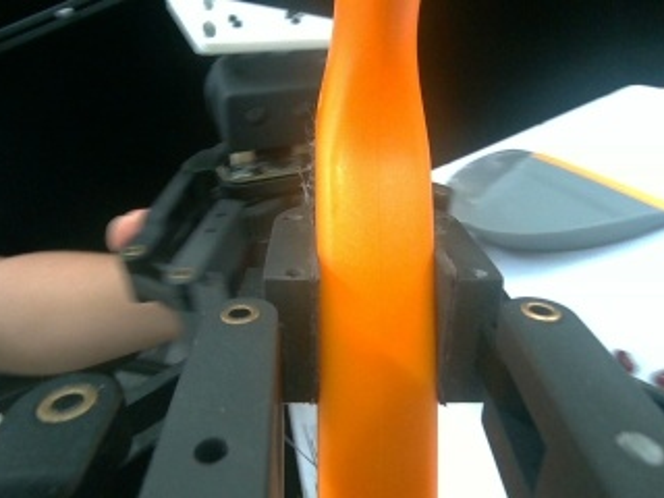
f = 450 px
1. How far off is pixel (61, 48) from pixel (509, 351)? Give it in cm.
104 cm
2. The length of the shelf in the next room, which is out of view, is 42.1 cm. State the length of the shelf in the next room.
42.1 cm
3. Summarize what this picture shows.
A dark gripper holds a bright orange object between its jaws, with another dark mechanism, part of a person's arm and a grey item with an orange edge on a white surface behind it.
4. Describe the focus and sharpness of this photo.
The photo is somewhat soft and grainy, with the background looking blurry.
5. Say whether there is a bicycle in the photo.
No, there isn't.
